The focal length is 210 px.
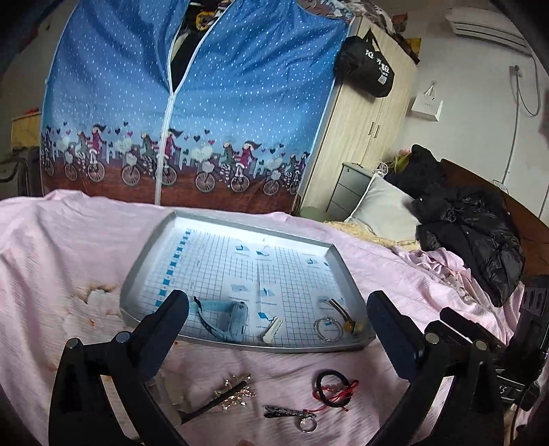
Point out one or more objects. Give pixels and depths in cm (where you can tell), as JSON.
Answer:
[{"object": "light-blue watch", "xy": [233, 319], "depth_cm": 22.0}, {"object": "ring", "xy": [301, 429]}, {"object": "gold hair pin", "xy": [233, 393], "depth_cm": 16.8}, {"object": "wooden cupboard", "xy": [364, 130], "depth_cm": 117.1}, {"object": "yellow charm", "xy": [340, 310], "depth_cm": 32.8}, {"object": "silver tray", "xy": [237, 345], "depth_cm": 21.1}]

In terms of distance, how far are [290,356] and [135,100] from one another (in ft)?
3.27

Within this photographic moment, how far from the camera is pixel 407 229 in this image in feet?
2.50

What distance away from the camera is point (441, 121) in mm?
1002

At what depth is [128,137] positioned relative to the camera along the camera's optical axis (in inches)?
26.38

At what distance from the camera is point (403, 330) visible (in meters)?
0.07

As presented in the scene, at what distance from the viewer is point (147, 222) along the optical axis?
1.226 ft

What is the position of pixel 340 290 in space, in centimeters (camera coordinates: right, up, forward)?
(12.3, -11.1, 37.8)

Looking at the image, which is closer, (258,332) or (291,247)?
(258,332)

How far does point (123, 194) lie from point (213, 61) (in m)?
0.73

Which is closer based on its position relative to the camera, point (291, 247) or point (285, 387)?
point (285, 387)

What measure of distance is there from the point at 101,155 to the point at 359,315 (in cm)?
108.6

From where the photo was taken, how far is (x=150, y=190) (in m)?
0.85

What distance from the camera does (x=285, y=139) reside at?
3.175 ft

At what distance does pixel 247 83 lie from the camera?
76.3cm

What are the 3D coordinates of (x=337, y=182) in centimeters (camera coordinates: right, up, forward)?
(40.1, 31.9, 130.4)

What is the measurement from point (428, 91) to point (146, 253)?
6.232 ft
